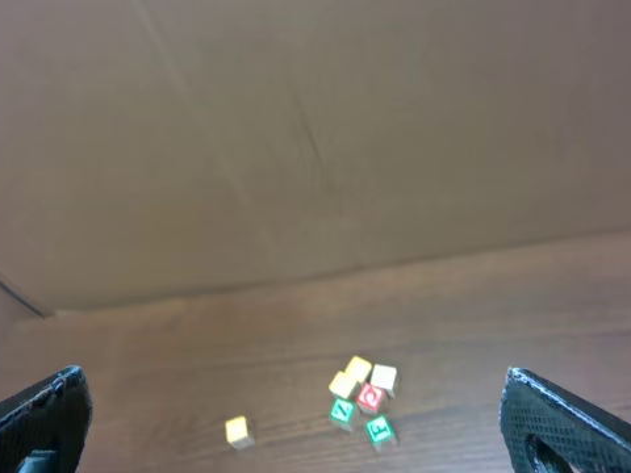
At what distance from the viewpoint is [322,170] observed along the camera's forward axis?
2.077ft

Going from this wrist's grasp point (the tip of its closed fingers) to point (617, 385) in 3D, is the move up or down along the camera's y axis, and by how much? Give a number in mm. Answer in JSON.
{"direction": "down", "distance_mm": 143}

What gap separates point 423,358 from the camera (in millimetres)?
623

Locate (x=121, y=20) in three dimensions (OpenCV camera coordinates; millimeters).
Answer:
(-234, -261, 499)

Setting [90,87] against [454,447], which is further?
[90,87]

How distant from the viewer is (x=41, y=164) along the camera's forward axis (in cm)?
67.7

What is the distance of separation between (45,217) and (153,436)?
17.56 inches

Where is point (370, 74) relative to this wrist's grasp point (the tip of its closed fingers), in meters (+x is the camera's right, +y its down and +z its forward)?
(0.071, -0.233, 0.430)

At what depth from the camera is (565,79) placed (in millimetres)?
512

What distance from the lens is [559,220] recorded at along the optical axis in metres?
0.662

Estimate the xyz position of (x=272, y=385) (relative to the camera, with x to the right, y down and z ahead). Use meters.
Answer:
(-0.068, 0.236, 0.671)

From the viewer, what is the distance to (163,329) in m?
0.839

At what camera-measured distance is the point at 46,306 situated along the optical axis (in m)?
1.000

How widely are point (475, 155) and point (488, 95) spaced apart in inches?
3.50

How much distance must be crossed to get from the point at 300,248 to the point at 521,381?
2.205 ft

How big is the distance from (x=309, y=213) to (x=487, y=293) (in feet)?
0.984

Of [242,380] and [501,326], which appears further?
[242,380]

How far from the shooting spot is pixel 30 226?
0.796m

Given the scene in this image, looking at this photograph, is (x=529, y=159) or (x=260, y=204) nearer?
(x=529, y=159)

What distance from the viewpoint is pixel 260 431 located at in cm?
62.6

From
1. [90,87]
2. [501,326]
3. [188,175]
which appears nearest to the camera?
[90,87]

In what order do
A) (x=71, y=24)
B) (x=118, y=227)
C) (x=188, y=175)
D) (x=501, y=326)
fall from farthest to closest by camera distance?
(x=118, y=227)
(x=188, y=175)
(x=501, y=326)
(x=71, y=24)

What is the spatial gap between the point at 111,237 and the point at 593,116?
787mm

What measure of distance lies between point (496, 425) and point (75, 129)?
27.90 inches

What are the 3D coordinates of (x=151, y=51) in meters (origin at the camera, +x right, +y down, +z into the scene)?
(-0.207, -0.233, 0.525)

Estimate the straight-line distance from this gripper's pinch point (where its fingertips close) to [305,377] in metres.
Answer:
0.598

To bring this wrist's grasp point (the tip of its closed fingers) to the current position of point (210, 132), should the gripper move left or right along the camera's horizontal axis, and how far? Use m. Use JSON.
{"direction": "left", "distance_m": 0.145}
